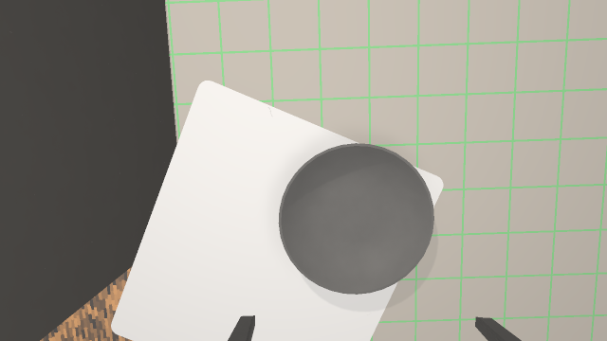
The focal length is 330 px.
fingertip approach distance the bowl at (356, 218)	265 mm.
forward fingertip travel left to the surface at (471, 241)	270 mm.
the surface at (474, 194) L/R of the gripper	Right.
